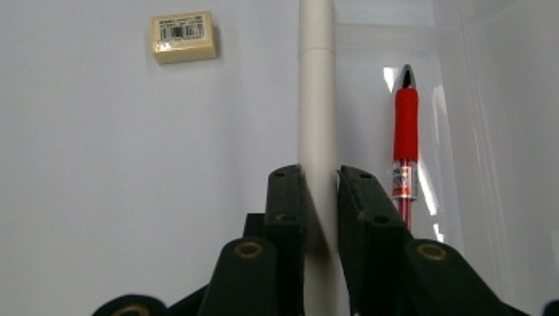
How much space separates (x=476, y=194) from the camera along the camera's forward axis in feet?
0.568

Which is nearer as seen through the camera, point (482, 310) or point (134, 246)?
point (482, 310)

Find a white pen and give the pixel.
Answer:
(317, 97)

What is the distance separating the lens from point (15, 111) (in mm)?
185

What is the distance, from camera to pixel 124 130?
182mm

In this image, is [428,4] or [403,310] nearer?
[403,310]

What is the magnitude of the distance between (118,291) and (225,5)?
6.43 inches

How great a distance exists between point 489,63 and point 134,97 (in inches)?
7.77

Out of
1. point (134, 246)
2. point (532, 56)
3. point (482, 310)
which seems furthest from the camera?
point (532, 56)

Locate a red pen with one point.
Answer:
[405,129]

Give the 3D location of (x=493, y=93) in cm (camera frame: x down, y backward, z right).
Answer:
(-3.5, -19.0, 11.8)

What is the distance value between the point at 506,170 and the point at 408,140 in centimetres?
5.7

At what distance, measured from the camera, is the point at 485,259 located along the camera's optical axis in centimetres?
16.4

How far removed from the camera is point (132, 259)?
0.163 meters

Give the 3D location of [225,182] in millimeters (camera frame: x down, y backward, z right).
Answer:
(12, -174, -27)

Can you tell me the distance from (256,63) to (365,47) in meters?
0.062

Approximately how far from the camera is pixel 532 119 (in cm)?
18.6

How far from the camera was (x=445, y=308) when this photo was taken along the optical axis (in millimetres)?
49

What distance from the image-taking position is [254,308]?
0.164 feet
